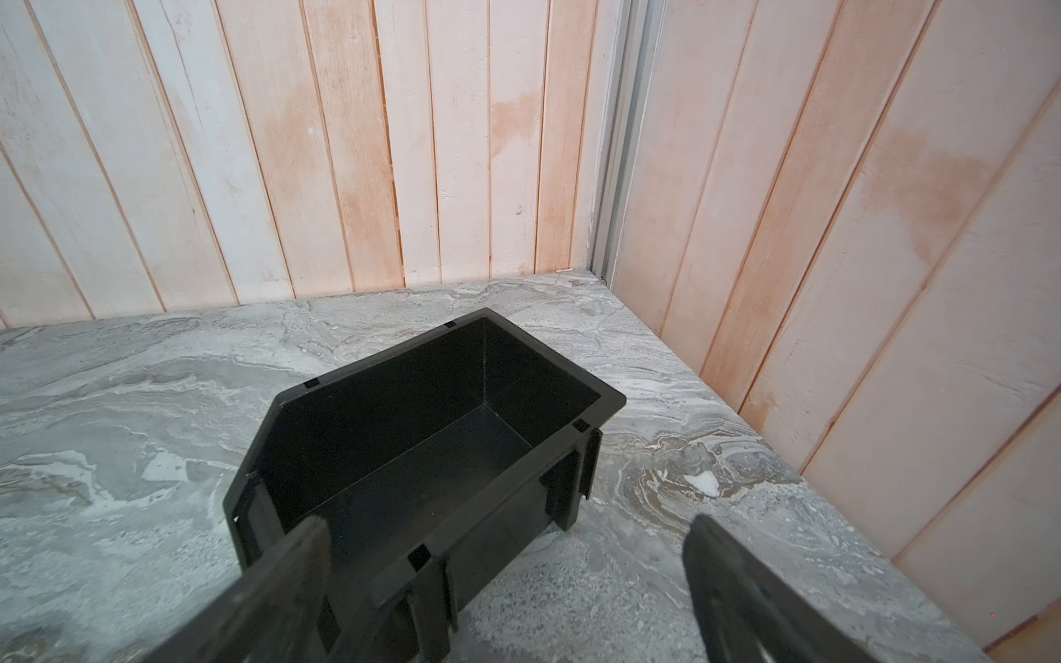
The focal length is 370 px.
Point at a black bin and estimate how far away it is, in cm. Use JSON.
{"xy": [436, 445], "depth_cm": 27.5}
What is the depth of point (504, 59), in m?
0.409
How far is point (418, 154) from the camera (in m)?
0.432
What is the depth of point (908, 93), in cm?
21.7
